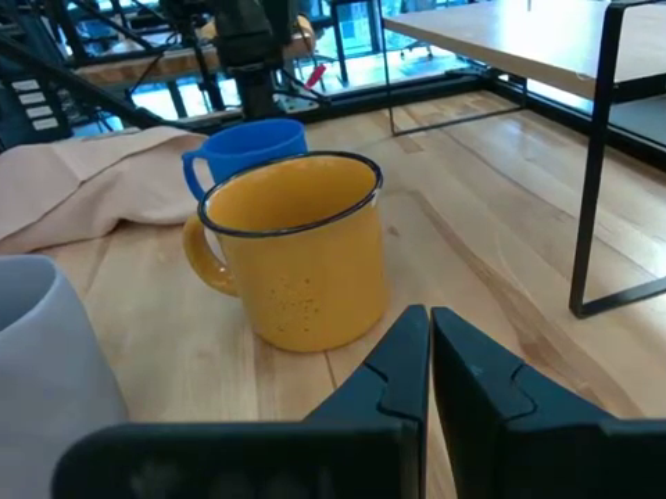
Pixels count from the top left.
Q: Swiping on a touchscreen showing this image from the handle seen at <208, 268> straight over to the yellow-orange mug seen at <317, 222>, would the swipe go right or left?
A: right
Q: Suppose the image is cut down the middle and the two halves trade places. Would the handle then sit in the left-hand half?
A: no
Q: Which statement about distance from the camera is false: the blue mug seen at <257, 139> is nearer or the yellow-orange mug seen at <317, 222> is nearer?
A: the blue mug is nearer
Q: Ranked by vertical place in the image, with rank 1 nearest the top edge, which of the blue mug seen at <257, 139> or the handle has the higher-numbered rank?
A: the handle
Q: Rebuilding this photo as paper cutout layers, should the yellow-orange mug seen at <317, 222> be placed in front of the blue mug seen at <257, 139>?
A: yes
